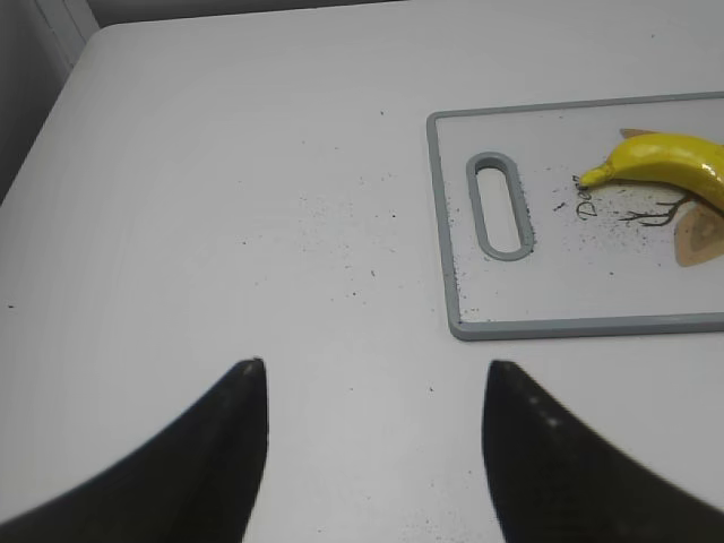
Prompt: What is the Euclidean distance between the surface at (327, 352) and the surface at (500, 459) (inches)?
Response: 10.7in

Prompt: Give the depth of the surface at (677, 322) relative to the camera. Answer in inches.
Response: 14.2in

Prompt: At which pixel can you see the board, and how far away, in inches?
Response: (453, 226), 16.7in

